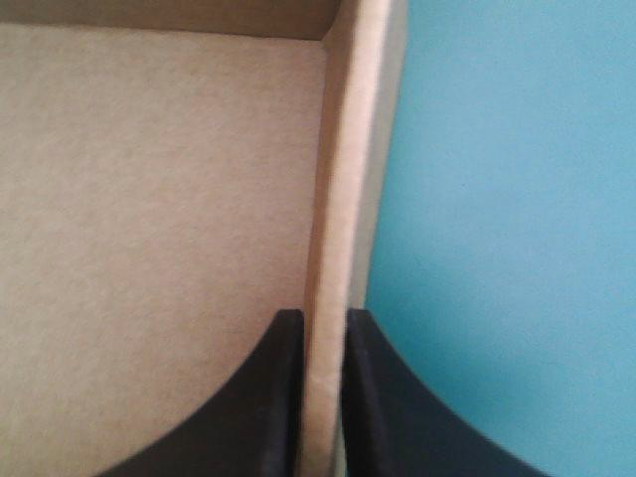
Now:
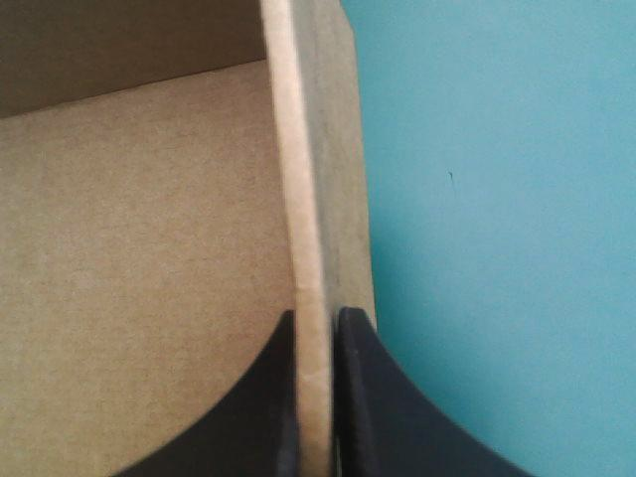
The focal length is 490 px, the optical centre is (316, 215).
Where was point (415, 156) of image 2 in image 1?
[568, 118]
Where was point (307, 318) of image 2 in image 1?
moved
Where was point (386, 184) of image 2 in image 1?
[496, 155]
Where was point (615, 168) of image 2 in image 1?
out of view
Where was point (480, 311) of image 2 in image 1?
[606, 441]
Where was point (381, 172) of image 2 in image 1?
[493, 129]
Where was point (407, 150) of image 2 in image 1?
[556, 102]
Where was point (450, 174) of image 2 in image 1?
[625, 171]
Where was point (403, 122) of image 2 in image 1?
[564, 46]
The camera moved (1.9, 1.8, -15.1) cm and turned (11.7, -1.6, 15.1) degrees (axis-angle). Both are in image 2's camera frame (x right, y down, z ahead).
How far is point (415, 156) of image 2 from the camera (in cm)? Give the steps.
In image 1: (568, 118)
Lens distortion: small
Without the rotation = (568, 118) rotated by (-11.7, 1.6, -15.1) degrees = (556, 155)
Shift in x = 556 − 415 = 141 px
Pixels from centre = 556 − 316 = 240 px
Depth = (focal length × move right − pixels from centre × move ahead) / shift = (490 × 1.9 − 240 × (-15.1)) / 141 = (931 − (-3624)) / 141 = 4555 / 141 = 32.3 cm
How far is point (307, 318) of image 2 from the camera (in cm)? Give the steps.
In image 1: it moved, so can't triangulate
Estimated depth ≈ 9.0 cm
